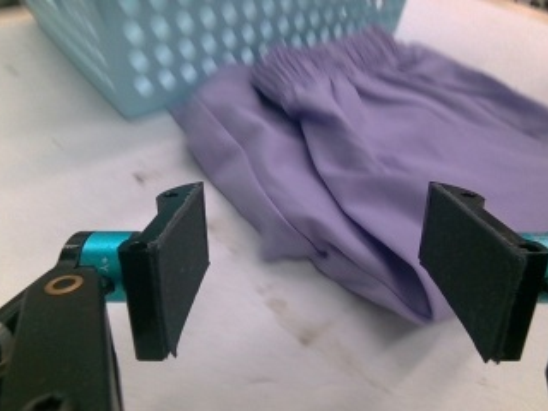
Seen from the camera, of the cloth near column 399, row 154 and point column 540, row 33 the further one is point column 540, row 33.
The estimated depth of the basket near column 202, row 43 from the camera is 8.9 in.
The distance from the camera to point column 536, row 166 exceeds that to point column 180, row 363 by 3.3 in.
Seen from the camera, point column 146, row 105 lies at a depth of 9.0 in.
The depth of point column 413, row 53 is 10.8 in.
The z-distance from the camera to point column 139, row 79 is 8.5 in.
